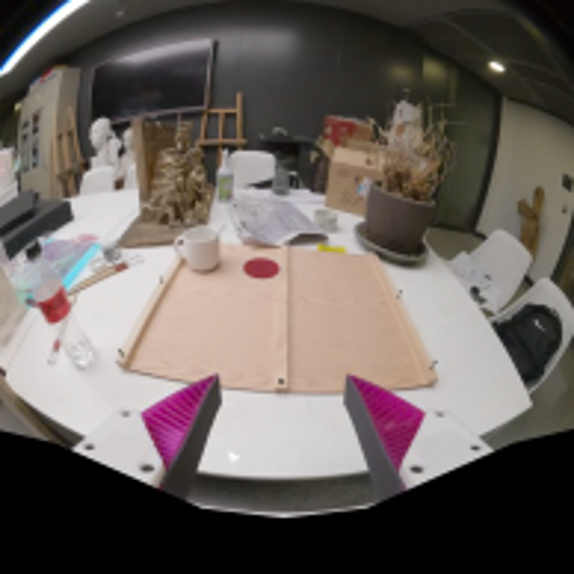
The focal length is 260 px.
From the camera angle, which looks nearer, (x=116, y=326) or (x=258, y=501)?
(x=116, y=326)

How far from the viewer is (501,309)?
3.340 ft

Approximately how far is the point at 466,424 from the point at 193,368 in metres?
0.490

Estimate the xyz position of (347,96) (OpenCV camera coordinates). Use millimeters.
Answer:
(623, -1942, 2043)

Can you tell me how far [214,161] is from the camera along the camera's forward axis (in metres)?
2.337

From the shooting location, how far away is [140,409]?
1.040 ft

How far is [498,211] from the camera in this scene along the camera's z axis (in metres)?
2.922

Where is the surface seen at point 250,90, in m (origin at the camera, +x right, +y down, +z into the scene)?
(-0.358, -1.912, 1.950)

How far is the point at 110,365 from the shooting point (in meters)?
0.366

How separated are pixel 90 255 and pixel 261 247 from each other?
0.534 meters

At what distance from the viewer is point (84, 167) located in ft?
6.978

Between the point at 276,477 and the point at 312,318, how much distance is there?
0.322 metres

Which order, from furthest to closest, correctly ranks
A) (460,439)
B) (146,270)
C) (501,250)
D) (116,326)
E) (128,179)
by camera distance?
1. (128,179)
2. (501,250)
3. (146,270)
4. (116,326)
5. (460,439)

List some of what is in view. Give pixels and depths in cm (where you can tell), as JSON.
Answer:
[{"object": "white bench", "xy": [457, 353], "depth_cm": 46.1}, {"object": "small red disc", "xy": [261, 264], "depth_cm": 66.3}, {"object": "white cylindrical cup", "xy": [202, 250], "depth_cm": 56.9}, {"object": "red cap", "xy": [60, 309]}, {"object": "flat tan mat", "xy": [279, 323], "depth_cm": 48.1}]

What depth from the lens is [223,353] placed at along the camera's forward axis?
0.427 m

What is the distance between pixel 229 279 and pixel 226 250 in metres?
0.145

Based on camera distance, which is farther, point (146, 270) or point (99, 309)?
point (146, 270)

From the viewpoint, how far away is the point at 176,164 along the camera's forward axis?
0.757 meters
